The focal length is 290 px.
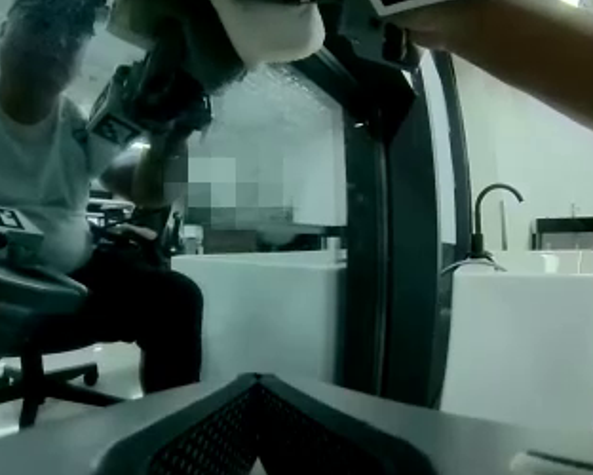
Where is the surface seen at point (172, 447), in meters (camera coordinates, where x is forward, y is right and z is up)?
(0.058, -0.030, -0.054)

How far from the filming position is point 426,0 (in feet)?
0.417

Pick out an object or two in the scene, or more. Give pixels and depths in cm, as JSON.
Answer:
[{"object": "cloth", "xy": [268, 29], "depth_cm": 20.5}]

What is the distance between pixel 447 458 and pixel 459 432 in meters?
0.012

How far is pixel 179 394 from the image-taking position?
0.088 m

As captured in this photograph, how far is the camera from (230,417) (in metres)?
0.089

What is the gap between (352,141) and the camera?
1.763 feet

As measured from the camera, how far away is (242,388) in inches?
3.86

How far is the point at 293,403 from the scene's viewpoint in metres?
0.088

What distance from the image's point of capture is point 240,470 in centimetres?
9.3

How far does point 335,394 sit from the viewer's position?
95mm

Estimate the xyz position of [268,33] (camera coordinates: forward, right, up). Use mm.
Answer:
(208, -19, 169)
